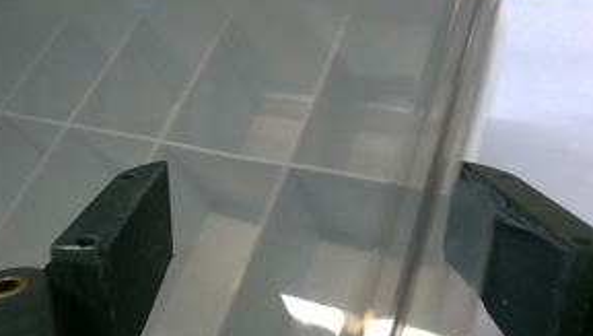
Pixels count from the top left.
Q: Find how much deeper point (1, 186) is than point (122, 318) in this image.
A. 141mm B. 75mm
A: A
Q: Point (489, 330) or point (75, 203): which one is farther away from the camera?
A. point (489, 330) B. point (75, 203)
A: B
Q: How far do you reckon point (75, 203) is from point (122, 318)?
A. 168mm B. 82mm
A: A
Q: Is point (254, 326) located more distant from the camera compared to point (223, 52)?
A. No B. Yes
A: A
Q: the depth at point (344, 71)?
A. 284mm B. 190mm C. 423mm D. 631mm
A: B
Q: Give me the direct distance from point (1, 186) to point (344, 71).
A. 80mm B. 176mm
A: B
